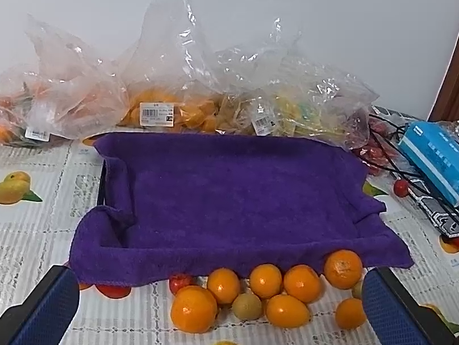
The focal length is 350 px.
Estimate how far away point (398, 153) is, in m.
0.55
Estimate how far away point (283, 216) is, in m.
0.42
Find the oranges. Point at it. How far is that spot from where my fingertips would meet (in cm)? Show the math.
Where the fingertips would meet: pixel (220, 261), depth ≈ 13.1 cm
Oranges: pixel (265, 279), depth ≈ 32.2 cm
Forward = object depth - fingertip depth = 32.2 - 13.1 = 19.1 cm
Right of the fingertips ≈ 4.3 cm
Down from the fingertips ≈ 7.0 cm
Total distance = sqrt(forward^2 + right^2 + down^2) = sqrt(19.1^2 + 4.3^2 + 7.0^2) = 20.8 cm
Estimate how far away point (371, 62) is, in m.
0.63
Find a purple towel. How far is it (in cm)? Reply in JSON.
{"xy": [239, 202], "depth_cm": 43.4}
